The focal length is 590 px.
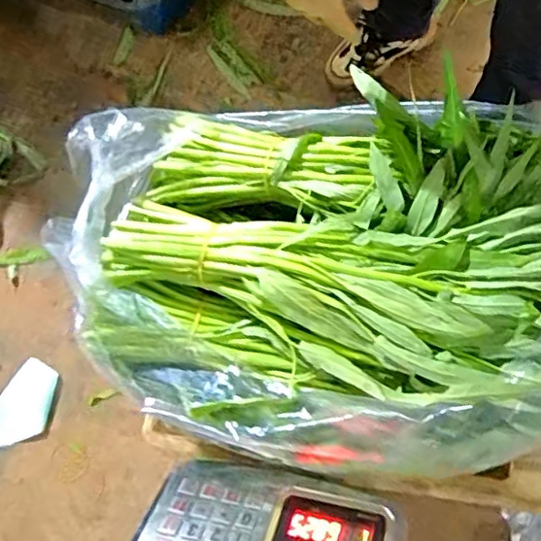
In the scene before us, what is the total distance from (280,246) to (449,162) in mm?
176

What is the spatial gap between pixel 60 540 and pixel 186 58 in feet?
2.783

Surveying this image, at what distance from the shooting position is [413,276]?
1.695ft

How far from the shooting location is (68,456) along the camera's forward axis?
1.027 metres

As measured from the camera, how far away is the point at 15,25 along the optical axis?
127.4cm

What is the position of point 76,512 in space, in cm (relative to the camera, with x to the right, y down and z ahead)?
(-26.3, 34.6, 101.3)

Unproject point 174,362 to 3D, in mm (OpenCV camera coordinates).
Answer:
(-77, 79, 590)

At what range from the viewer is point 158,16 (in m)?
1.123

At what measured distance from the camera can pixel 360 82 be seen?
0.582 m

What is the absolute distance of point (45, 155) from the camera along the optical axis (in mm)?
1194

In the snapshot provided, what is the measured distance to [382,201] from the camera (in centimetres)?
55.4

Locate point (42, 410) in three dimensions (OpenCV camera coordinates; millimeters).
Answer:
(-323, 200, 1034)

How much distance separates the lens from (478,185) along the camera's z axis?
50.8 cm

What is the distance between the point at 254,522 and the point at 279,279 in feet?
0.780

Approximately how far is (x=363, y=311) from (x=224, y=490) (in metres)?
0.241

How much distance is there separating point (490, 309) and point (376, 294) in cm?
10.0

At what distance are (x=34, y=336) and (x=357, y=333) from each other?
724 mm

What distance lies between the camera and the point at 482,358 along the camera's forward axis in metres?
0.495
